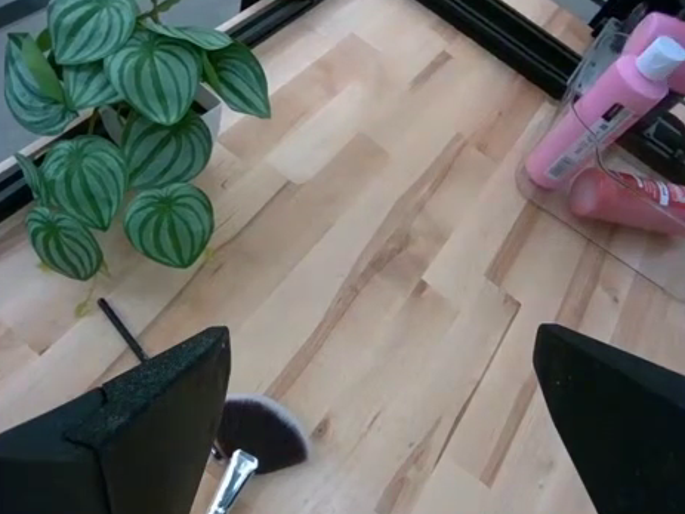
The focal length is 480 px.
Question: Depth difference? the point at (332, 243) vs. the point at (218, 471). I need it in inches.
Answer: 3.9 inches

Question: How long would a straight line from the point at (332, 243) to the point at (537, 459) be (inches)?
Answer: 9.3 inches

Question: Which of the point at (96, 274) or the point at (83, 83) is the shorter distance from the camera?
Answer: the point at (83, 83)

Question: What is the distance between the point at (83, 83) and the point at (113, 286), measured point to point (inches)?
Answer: 5.5 inches

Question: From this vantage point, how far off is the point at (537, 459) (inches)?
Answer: 14.6 inches

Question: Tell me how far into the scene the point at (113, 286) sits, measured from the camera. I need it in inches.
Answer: 13.6 inches

